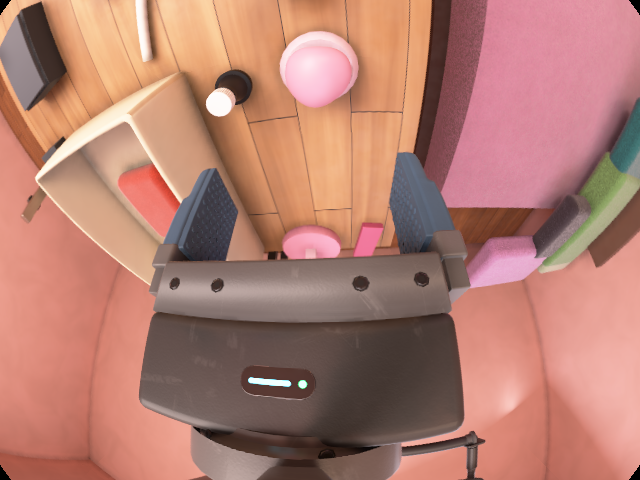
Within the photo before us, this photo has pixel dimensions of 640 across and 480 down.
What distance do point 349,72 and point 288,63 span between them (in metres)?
0.066

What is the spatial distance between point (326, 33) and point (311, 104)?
0.097 meters

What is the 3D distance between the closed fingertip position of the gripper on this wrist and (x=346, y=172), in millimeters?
307

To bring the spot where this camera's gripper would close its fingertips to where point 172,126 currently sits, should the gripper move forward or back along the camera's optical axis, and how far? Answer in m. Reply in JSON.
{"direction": "forward", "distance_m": 0.110}

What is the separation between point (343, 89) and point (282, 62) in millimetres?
88

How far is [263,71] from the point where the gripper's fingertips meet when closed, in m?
0.248

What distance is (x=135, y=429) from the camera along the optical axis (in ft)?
3.744

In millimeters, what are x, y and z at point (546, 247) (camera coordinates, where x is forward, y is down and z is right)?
(825, 39, 1180)

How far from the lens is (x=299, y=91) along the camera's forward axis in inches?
8.63

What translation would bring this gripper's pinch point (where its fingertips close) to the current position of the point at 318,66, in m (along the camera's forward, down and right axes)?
(0.065, -0.143, 0.006)

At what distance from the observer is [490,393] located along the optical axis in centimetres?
117.2

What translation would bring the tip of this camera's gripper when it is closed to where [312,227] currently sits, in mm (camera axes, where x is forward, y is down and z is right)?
(409, 3, -10)

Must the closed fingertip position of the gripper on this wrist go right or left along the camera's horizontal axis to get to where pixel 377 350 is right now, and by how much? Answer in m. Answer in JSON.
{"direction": "right", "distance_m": 0.021}

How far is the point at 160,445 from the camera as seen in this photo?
1094 millimetres

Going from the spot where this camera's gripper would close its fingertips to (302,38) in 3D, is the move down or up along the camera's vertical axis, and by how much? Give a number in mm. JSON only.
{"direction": "up", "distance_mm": 204}

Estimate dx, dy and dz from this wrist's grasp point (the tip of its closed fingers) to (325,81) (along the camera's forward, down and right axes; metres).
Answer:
(0.078, -0.132, 0.013)

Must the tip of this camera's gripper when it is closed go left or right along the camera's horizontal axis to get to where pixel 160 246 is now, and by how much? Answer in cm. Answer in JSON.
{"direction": "left", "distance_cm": 6.2}

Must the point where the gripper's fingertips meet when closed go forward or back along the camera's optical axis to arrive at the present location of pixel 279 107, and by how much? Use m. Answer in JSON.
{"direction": "forward", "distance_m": 0.181}

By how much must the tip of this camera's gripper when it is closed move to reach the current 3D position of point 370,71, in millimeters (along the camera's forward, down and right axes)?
(131, -197, 76)

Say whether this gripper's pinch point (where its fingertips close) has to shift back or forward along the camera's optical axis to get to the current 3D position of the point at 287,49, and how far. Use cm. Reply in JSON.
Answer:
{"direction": "forward", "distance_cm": 9.0}
